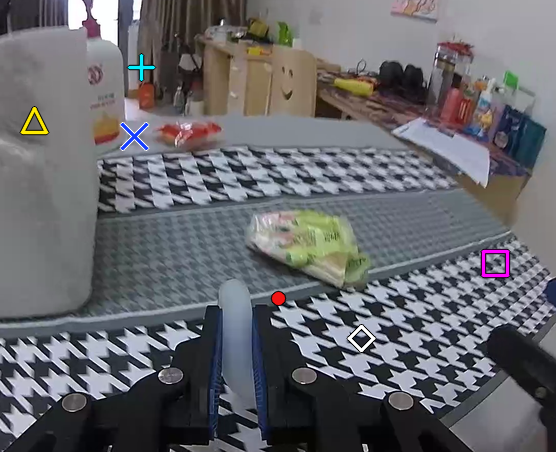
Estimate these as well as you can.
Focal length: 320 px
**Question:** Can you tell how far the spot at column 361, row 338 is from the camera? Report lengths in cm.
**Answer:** 19 centimeters

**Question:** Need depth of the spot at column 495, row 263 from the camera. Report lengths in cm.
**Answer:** 29 centimeters

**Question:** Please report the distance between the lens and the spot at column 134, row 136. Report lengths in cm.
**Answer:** 39 centimeters

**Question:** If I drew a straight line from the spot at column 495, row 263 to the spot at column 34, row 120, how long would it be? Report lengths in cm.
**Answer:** 40 centimeters

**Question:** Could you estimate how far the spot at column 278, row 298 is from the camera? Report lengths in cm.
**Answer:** 21 centimeters

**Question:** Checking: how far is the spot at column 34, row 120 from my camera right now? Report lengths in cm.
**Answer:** 10 centimeters

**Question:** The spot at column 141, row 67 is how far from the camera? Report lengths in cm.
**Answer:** 292 centimeters

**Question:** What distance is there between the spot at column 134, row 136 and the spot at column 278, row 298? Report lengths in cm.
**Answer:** 32 centimeters

